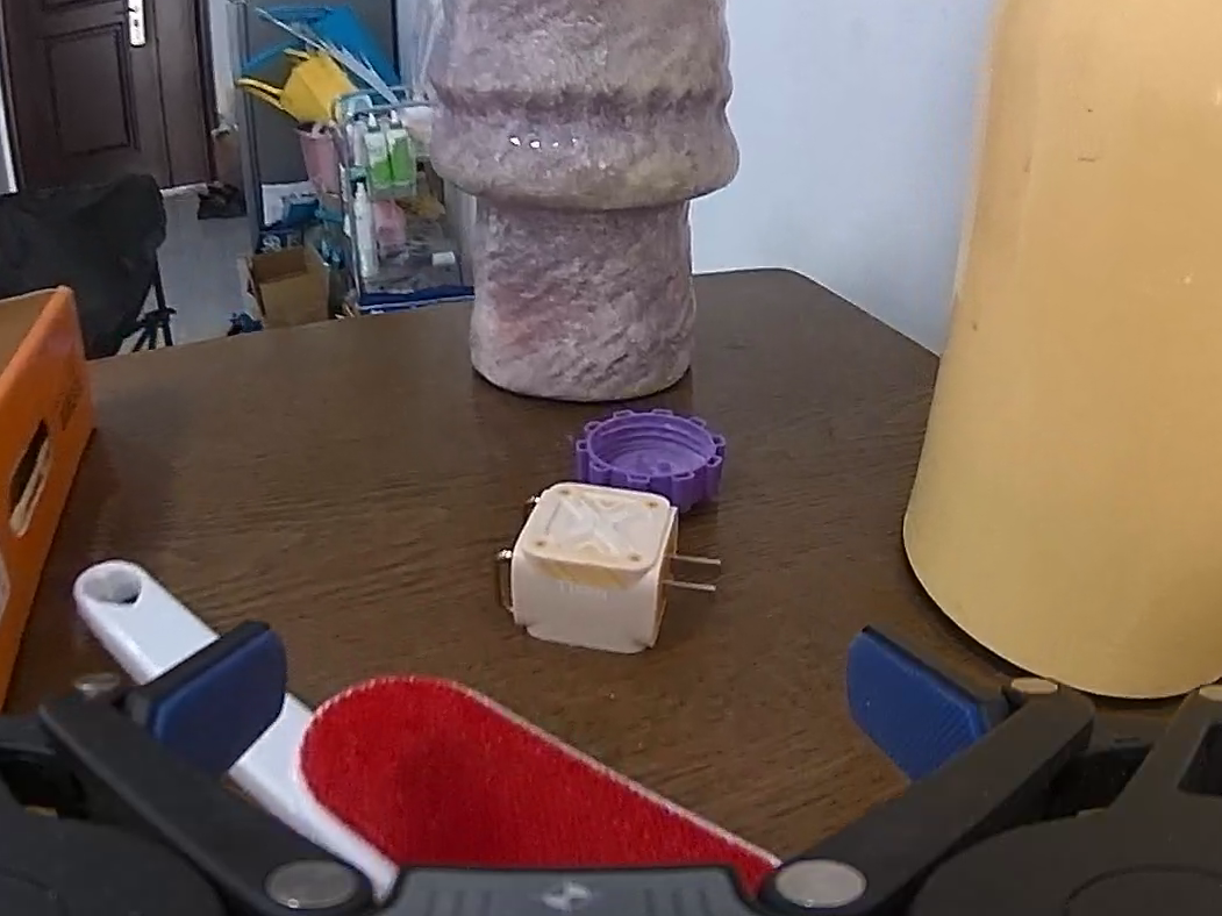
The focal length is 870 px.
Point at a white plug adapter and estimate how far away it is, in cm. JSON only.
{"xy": [592, 571], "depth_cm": 24.0}
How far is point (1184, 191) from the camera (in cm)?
16.3
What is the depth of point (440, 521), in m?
0.314
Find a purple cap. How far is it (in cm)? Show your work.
Location: (652, 455)
Edge pixels: (579, 432), (722, 474)
Apparent span = √((722 − 579)² + (474 − 432)²) = 149 px
Physical span ≈ 5.6 cm
Depth = focal length × physical span ÷ apparent span = 870 × 5.6 ÷ 149 = 32.7 cm
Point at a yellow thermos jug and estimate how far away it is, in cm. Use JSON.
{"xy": [1173, 240], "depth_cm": 16.8}
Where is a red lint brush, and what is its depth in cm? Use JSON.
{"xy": [476, 774], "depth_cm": 17.8}
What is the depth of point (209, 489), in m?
0.332
